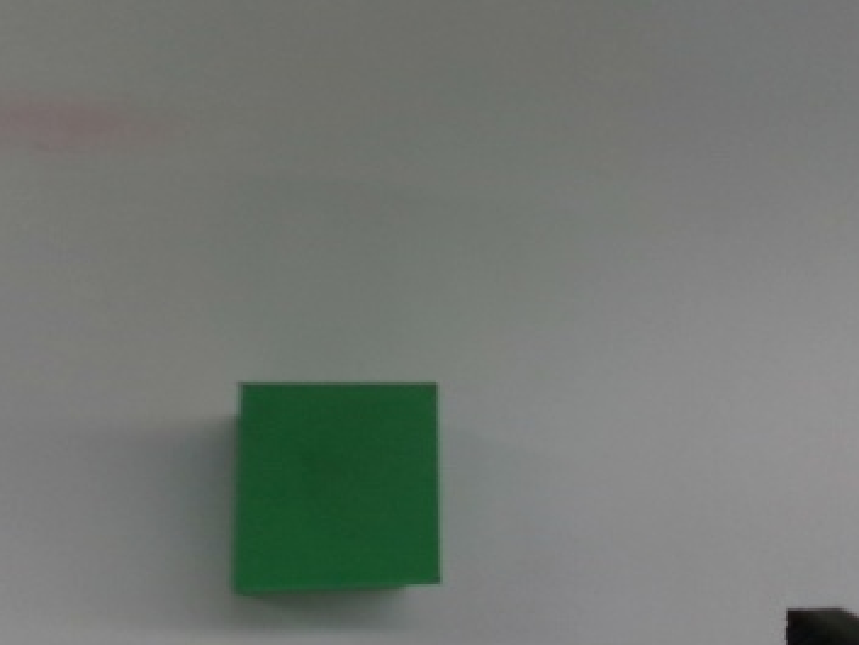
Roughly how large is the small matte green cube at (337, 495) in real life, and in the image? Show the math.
Physical span ≈ 4.7 cm
Edges: (337, 385), (337, 590)
Apparent span = 590 - 385 = 205 px
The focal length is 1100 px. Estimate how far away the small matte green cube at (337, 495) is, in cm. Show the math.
Distance from the camera = focal length · physical span / apparent span = 1100 · 4.7 / 205 = 25.2 cm
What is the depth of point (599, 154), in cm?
35.3
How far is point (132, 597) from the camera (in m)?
0.30
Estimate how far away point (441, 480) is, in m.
0.32
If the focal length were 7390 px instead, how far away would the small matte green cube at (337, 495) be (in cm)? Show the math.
Distance from the camera = focal length · physical span / apparent span = 7390 · 4.7 / 205 = 169.4 cm
